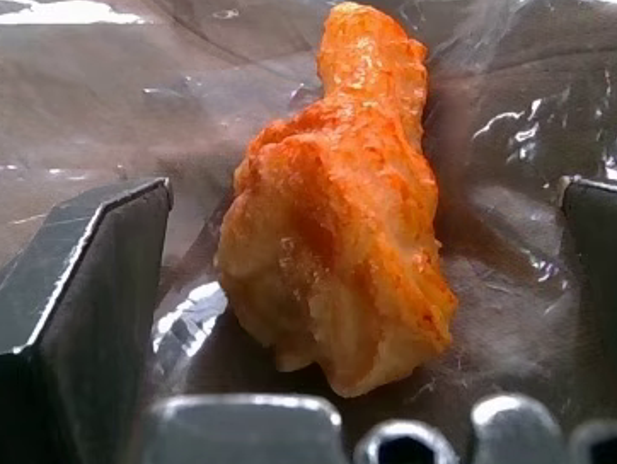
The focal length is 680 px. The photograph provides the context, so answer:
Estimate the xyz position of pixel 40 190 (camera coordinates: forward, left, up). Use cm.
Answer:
(12.3, 4.9, 0.8)

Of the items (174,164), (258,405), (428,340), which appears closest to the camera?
(258,405)

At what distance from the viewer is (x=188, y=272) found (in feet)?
0.401

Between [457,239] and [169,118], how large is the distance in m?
0.063

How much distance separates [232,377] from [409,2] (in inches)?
3.46

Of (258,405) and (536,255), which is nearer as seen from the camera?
(258,405)

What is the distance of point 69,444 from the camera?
0.066 metres

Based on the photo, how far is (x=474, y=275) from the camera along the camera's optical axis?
0.367 ft

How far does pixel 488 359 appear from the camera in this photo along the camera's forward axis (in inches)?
4.12

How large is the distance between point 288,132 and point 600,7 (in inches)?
2.44

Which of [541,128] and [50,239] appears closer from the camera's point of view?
[50,239]

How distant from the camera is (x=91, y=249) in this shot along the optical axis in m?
0.072

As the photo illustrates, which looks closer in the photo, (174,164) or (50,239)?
(50,239)

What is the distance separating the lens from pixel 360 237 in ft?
0.312

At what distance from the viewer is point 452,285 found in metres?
0.113

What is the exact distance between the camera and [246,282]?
0.334 feet

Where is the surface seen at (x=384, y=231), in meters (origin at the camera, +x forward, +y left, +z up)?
(0.094, -0.011, 0.000)

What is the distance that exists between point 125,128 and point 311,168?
57 millimetres

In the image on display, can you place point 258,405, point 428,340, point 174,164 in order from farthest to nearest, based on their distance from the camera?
point 174,164 → point 428,340 → point 258,405

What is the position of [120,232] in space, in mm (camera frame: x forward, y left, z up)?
(80, 22, 0)

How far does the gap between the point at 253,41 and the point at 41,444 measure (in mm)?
105

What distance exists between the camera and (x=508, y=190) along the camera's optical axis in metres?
0.115
